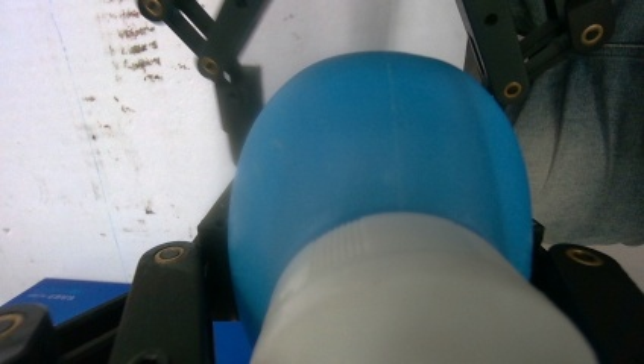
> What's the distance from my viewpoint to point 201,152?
It's 10.6 inches away.
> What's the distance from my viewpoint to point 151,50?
It's 9.6 inches away.
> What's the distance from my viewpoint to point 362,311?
It's 2.1 inches away.
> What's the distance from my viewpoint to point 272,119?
It's 3.5 inches away.
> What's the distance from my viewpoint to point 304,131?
It's 3.3 inches away.
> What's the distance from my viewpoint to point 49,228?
It's 12.2 inches away.
